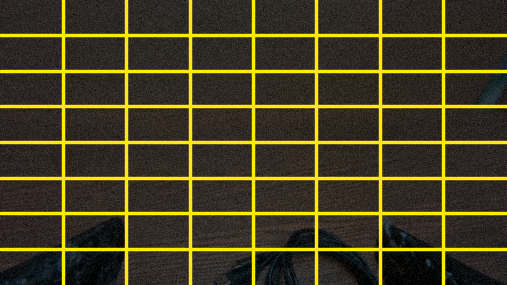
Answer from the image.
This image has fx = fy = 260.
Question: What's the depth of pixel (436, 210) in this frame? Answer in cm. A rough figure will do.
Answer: Approximately 38 cm.

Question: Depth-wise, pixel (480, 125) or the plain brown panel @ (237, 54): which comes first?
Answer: The plain brown panel @ (237, 54) is closest.

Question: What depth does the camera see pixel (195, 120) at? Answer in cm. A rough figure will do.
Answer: Roughly 56 cm from the viewpoint.

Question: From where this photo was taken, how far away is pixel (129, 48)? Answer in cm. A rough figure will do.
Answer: 52 cm from the camera.

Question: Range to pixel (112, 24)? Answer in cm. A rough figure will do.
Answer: 49 cm, roughly.

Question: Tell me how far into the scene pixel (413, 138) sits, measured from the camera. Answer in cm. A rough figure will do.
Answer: 59 cm.

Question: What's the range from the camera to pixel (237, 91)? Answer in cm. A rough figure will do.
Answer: 62 cm.

